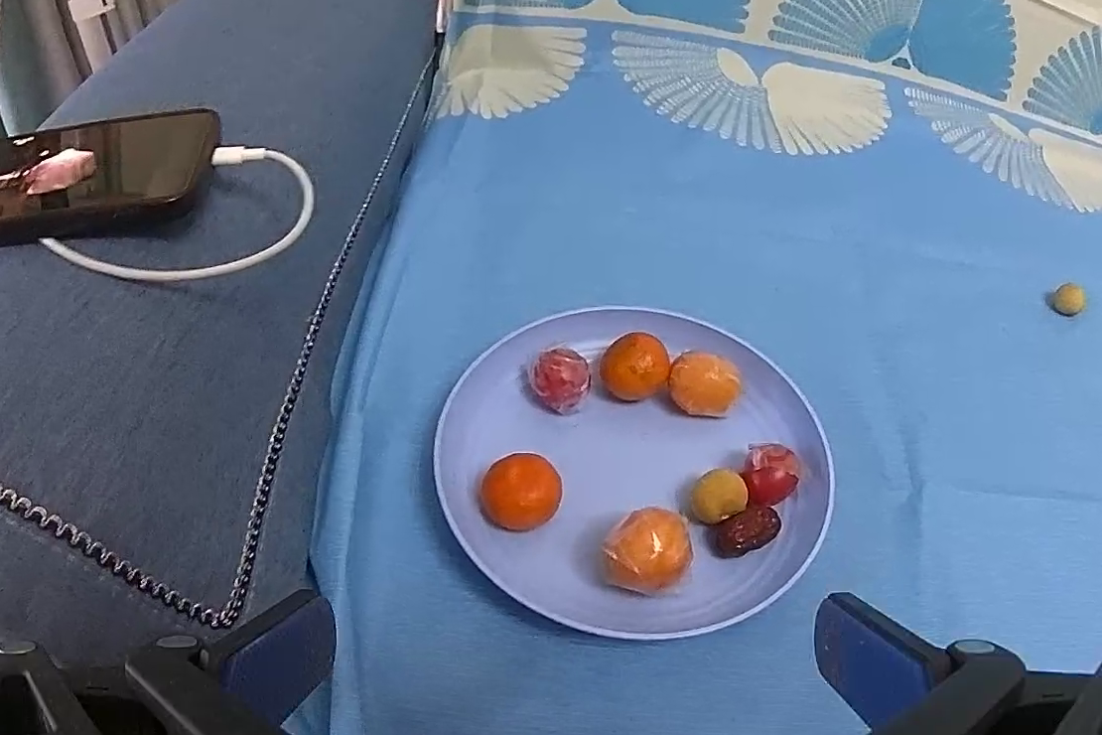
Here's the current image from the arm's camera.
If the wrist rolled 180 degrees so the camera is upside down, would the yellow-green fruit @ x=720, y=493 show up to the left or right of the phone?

Left.

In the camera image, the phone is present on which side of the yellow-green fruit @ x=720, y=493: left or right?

Left.

